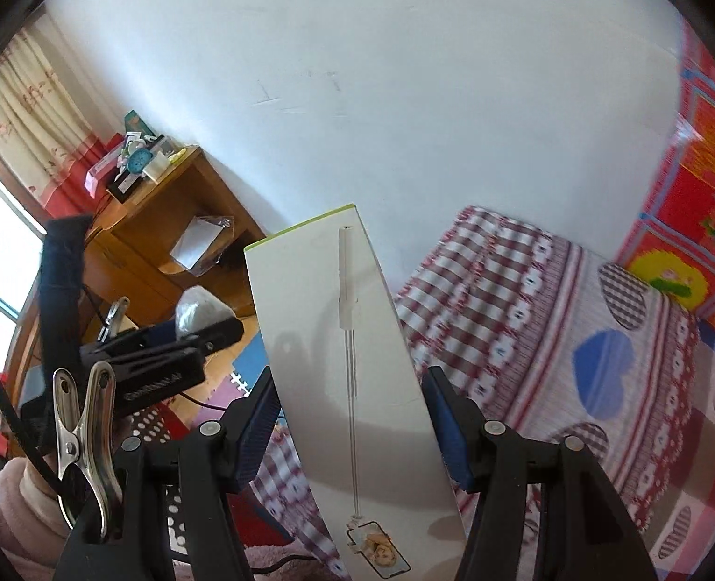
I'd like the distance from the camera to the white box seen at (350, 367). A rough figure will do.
100 mm or so.
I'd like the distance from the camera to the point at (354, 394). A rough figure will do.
97 mm or so.
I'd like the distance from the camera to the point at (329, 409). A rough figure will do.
97 mm or so.
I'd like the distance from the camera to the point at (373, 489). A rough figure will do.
86 mm or so.
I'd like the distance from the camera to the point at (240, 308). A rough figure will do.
1284 mm or so.
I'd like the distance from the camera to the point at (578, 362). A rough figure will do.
190 mm or so.
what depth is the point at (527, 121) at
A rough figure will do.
The depth is 185 mm.
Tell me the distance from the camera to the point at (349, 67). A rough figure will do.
Around 247 mm.
